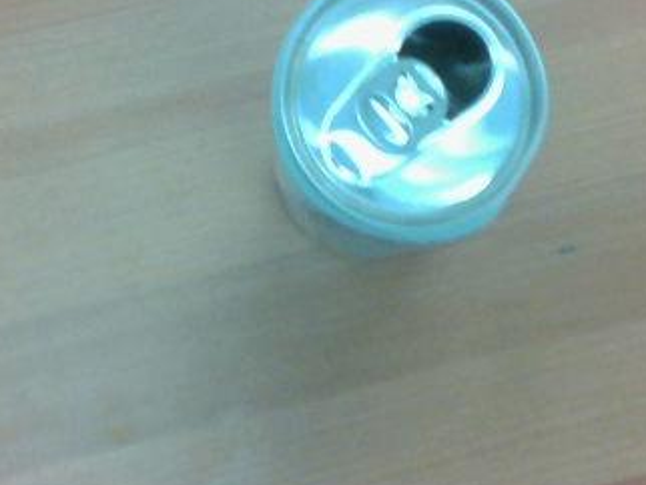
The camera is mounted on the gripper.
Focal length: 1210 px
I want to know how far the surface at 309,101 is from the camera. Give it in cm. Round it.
25 centimeters.
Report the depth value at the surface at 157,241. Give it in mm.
367 millimeters.
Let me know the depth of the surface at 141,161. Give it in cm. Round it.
36 centimeters.
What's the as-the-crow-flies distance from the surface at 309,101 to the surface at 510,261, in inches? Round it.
6 inches.
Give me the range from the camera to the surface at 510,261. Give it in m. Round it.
0.37 meters.
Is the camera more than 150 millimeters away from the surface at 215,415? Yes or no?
Yes.
